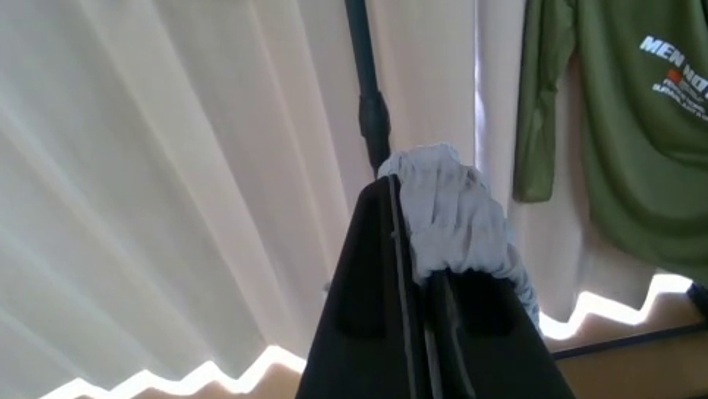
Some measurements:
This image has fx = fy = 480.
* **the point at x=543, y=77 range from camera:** 0.734 meters
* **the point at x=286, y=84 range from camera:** 0.731 meters
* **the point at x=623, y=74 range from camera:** 0.641 meters
